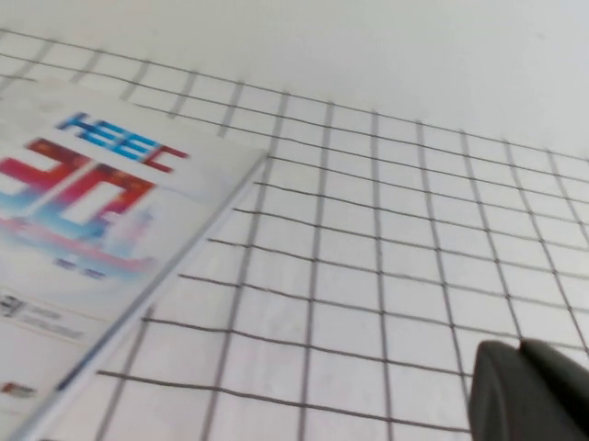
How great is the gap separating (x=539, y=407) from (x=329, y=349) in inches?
9.77

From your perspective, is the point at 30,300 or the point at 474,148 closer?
the point at 30,300

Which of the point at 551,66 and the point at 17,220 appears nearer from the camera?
the point at 17,220

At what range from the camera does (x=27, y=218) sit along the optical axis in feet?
1.160

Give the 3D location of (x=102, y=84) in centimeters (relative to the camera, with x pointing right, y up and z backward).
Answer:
(-17.2, 13.4, -50.8)

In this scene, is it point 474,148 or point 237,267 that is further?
point 474,148

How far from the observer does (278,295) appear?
0.356 m

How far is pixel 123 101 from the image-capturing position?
1.599ft

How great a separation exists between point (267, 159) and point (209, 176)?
6.3 cm

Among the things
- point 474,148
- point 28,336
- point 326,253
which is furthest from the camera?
point 474,148

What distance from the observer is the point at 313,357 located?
1.065 feet

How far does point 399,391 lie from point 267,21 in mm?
374

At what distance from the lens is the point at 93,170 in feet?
1.331

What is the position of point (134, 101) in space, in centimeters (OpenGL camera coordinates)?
(-14.0, 11.6, -49.8)

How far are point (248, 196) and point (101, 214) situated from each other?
0.110 m

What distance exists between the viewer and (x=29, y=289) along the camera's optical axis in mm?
311

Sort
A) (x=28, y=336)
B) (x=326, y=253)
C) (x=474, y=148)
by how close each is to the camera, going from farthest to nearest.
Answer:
(x=474, y=148)
(x=326, y=253)
(x=28, y=336)

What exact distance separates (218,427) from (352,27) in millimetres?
400

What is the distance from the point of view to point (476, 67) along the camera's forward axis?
1.808ft

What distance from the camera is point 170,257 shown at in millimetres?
356

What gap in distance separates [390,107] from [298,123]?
0.367 feet

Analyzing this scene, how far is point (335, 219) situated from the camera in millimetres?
432

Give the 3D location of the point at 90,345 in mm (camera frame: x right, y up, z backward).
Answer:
(-105, -59, -292)
